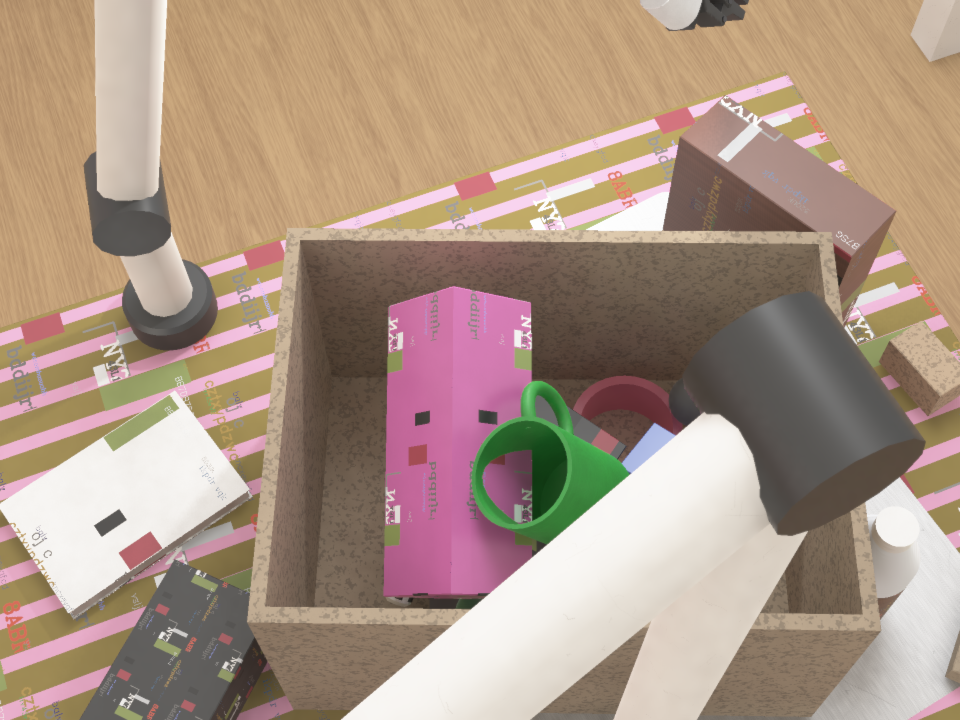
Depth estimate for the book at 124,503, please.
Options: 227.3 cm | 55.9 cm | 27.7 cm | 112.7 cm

112.7 cm

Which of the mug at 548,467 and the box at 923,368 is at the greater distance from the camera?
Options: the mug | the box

the box

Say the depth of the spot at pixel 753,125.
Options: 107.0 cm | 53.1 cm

107.0 cm

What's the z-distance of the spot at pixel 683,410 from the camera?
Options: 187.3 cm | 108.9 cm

108.9 cm

